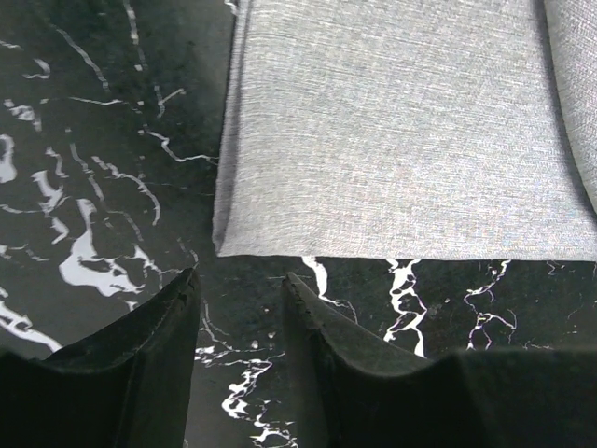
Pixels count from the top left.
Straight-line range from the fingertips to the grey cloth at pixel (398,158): 9.3 cm.
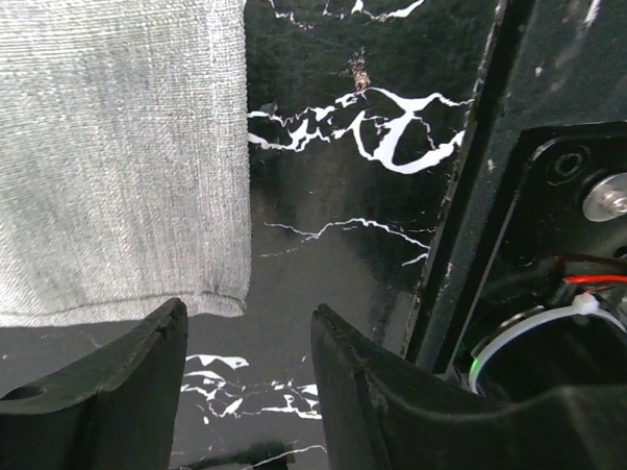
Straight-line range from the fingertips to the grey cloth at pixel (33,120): 8.5 cm.
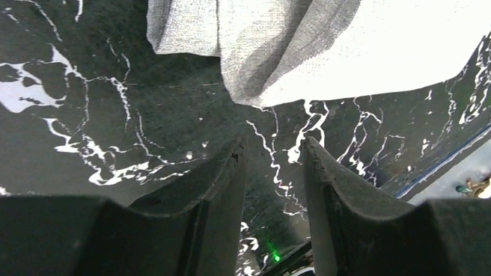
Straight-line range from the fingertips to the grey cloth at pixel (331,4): 7.3 cm.
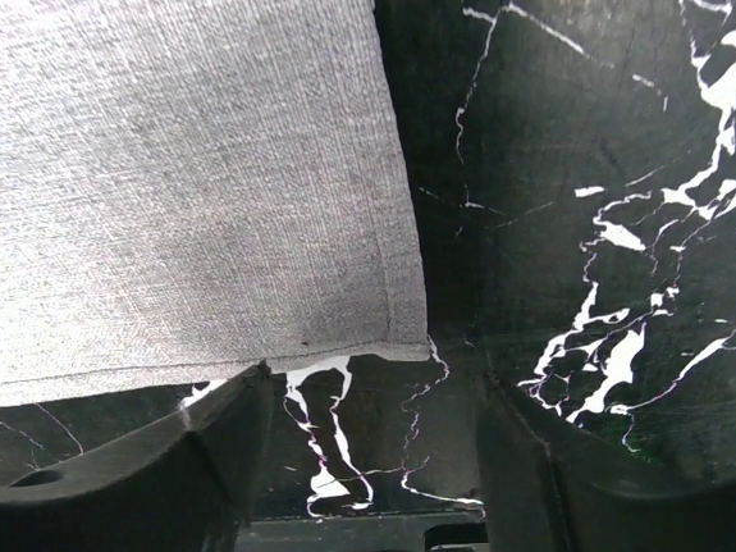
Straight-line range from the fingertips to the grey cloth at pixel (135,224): 6.9 cm.
